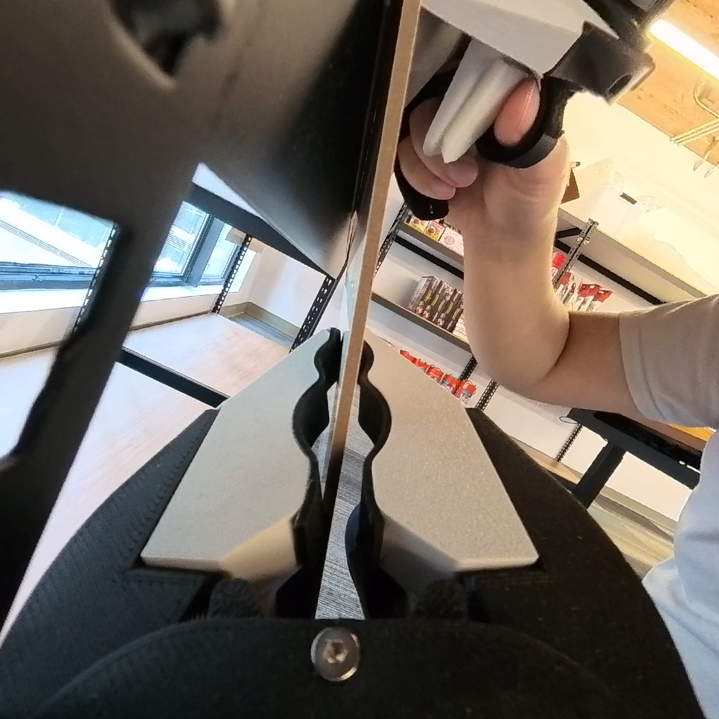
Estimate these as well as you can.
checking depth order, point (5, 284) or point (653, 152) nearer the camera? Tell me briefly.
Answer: That would be point (5, 284).
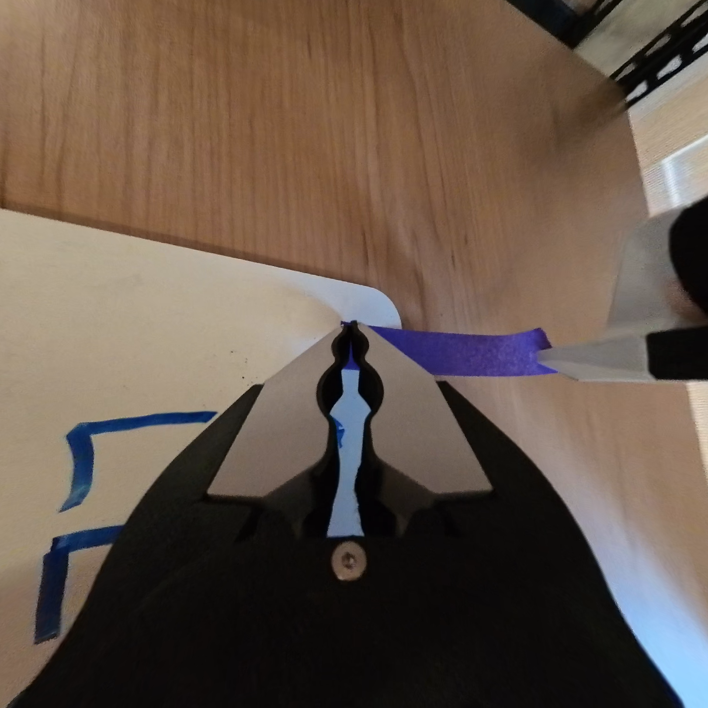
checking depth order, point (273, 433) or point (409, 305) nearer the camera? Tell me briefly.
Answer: That would be point (273, 433).
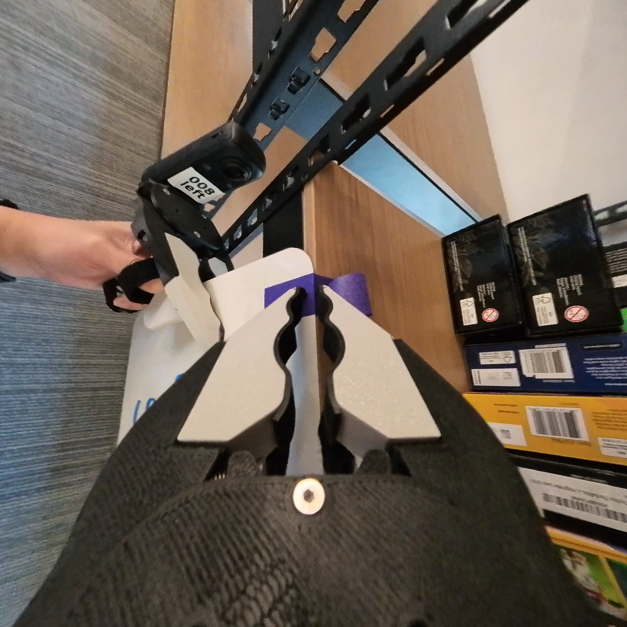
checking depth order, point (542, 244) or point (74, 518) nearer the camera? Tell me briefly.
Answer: That would be point (542, 244).
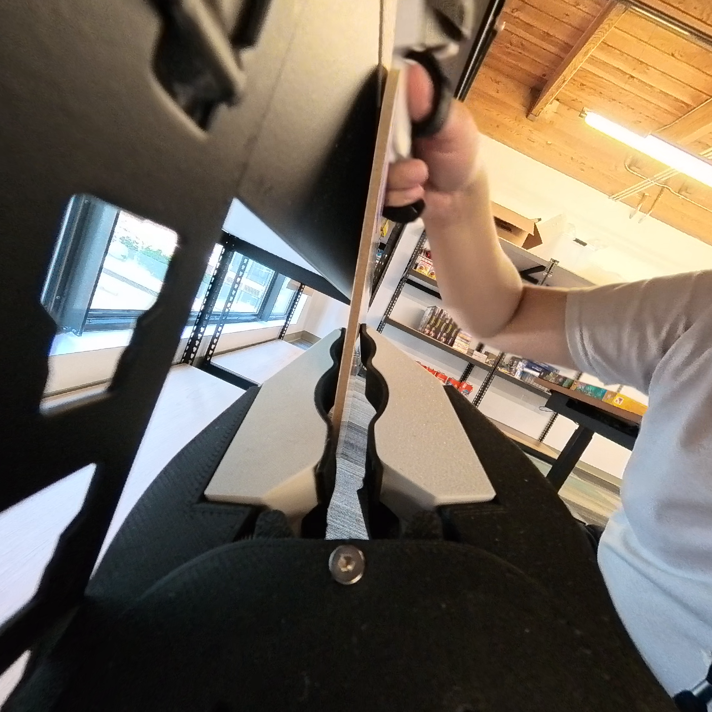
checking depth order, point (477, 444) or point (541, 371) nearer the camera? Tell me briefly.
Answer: That would be point (477, 444).
